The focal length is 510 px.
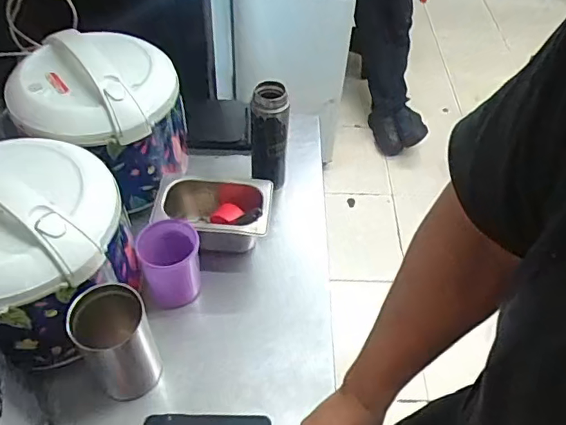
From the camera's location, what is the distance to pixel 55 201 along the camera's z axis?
0.62 m

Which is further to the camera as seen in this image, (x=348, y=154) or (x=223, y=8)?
(x=348, y=154)

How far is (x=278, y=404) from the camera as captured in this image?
711mm

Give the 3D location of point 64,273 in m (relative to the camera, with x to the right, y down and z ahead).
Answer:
(-0.249, 0.069, 0.600)

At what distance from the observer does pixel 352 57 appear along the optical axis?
2339mm

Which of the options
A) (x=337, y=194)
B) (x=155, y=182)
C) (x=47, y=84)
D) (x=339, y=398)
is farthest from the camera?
(x=337, y=194)

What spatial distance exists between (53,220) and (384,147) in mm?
1664

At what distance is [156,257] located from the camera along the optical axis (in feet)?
2.48

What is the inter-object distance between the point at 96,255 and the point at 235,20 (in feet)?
3.81

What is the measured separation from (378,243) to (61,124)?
137.5 centimetres

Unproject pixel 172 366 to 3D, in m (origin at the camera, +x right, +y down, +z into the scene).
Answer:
(-0.154, 0.216, 0.741)

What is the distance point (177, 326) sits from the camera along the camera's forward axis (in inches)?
30.92

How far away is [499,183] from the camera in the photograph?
34.7cm

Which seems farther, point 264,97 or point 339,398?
point 264,97

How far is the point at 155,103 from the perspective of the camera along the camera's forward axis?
79.1 centimetres

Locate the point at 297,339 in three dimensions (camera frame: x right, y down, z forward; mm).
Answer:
(23, 190, 781)

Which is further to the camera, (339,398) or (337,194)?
(337,194)

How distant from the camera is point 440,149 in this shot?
2.10 m

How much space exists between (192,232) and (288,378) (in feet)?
0.83

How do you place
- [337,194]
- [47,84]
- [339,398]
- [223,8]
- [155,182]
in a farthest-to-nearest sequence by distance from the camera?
[337,194] → [223,8] → [155,182] → [47,84] → [339,398]

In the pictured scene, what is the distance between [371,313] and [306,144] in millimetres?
759

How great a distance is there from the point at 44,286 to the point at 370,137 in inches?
67.00

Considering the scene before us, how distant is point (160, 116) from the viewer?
79.4cm
